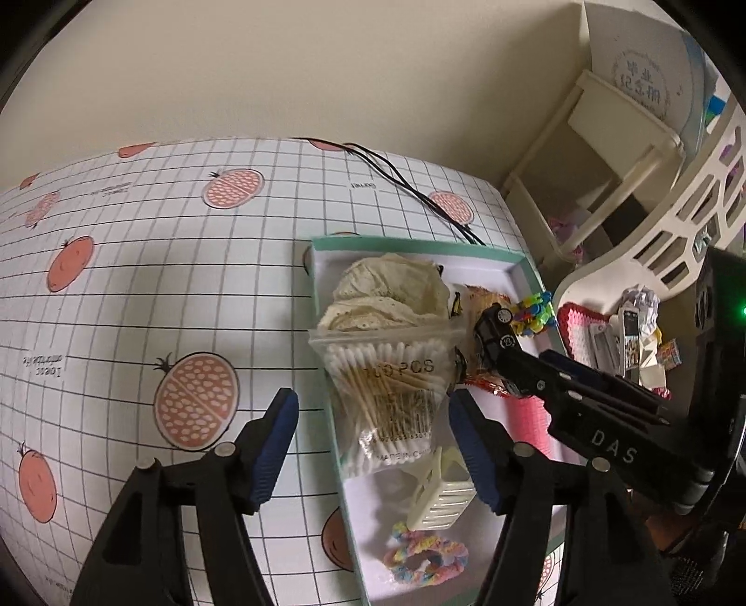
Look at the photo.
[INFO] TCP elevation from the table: 6.6 centimeters
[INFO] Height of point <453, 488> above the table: 5.7 centimeters
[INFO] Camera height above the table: 19.3 centimeters
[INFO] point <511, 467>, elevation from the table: 12.5 centimeters
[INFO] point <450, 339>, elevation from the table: 5.8 centimeters
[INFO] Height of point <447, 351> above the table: 5.7 centimeters
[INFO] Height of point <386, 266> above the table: 4.3 centimeters
